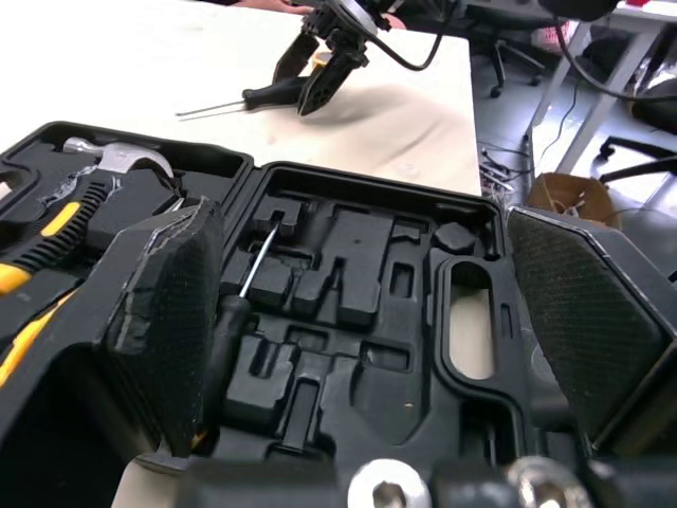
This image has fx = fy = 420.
> In this picture, how far from the camera is the surface at (74, 243)? (Unit: centimeters)
26.4 cm
> Estimate how far from the lens the surface at (347, 277) is. (Unit: centimeters)
26.1 cm
> What's the range from the camera to the surface at (84, 232)? (Unit: centimeters)
27.2 cm
> What's the depth to the surface at (199, 249)? (Unit: centimeters)
7.6 cm
> am i right that the surface at (257, 376) is further from camera than the surface at (600, 414)
(Y/N)
Y
